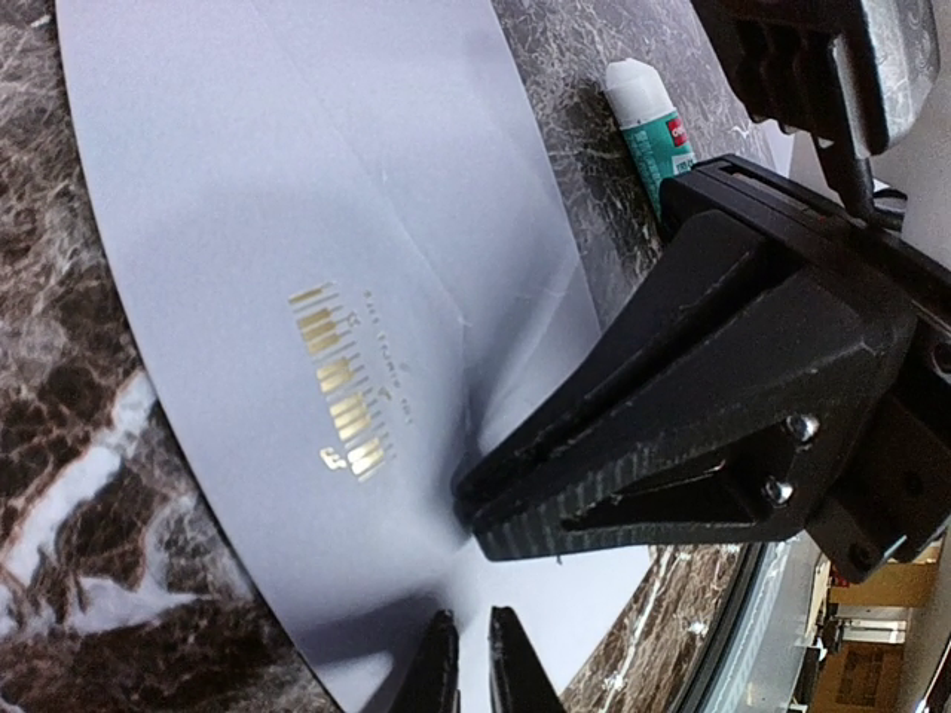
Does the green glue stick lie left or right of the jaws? Right
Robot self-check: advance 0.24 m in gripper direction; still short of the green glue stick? No
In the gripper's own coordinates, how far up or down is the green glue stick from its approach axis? Up: 0.100 m
